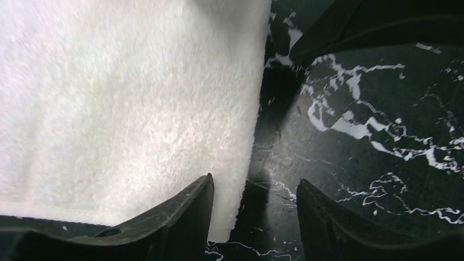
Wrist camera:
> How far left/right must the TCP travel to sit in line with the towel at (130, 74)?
Roughly 67 millimeters left.
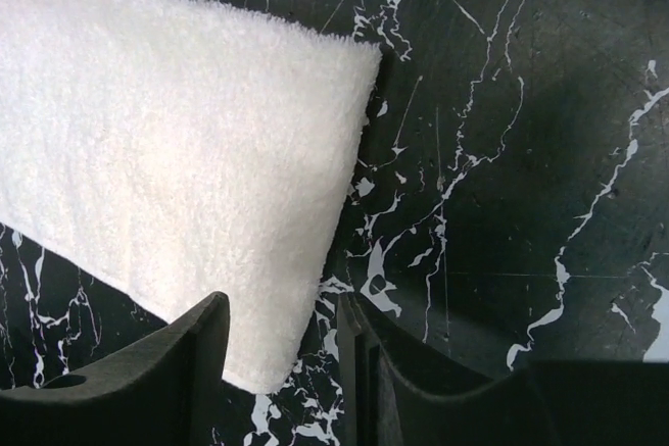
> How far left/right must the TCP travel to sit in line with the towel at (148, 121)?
Roughly 64 millimeters left.
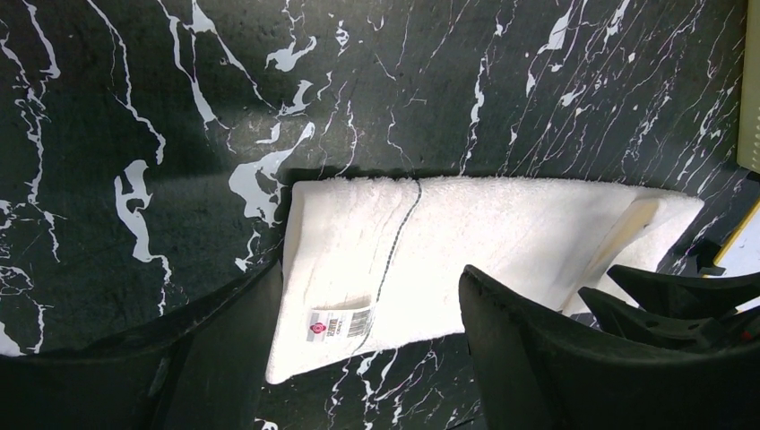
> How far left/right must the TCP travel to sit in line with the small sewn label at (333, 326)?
Roughly 22 millimeters left.
